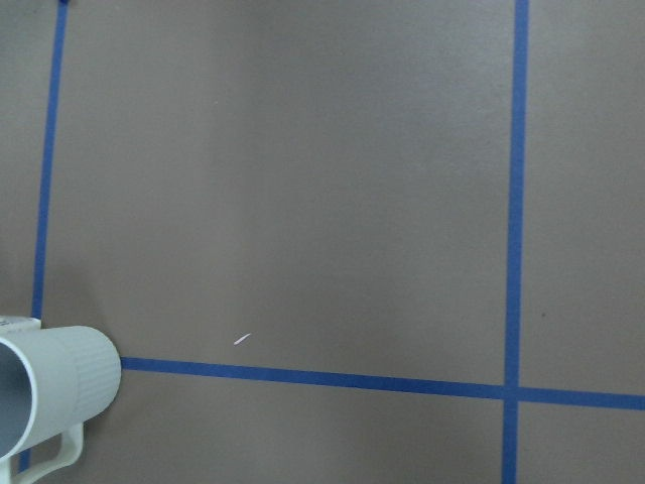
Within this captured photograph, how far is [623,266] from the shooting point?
12.99 inches

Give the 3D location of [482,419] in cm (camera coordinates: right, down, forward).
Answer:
(11.5, 13.0, 33.8)

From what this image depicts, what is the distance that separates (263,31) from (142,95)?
0.119 meters

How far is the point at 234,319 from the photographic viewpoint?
0.376 metres

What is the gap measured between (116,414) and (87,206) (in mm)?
179

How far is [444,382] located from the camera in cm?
34.4

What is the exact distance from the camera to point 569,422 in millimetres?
328

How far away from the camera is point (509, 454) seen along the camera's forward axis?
0.333m

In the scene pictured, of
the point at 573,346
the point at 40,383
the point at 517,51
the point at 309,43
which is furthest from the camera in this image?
the point at 309,43

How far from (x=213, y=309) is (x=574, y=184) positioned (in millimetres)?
293

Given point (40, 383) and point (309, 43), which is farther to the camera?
point (309, 43)

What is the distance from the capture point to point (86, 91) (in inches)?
16.34

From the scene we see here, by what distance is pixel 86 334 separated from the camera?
0.379 meters

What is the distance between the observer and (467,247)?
349mm

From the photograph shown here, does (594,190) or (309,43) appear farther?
(309,43)

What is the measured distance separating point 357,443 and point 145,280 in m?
0.215

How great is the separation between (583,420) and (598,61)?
261mm

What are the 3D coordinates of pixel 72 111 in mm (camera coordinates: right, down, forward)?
(-225, -115, 416)

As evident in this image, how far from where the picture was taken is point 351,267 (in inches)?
14.29

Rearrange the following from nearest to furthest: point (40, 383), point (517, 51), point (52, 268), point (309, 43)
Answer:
point (40, 383) < point (517, 51) < point (309, 43) < point (52, 268)

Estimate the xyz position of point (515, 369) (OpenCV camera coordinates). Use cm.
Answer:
(13.9, 9.3, 33.7)

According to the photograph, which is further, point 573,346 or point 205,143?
point 205,143

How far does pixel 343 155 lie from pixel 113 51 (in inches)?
9.04
